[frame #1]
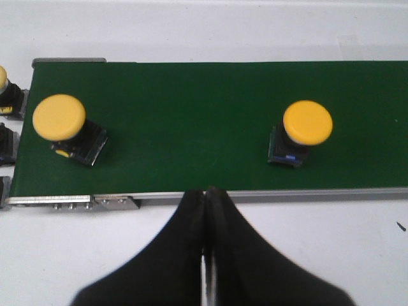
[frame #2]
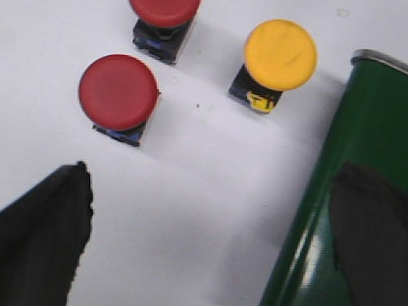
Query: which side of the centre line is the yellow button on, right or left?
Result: right
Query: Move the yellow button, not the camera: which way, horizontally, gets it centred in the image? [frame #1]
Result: right
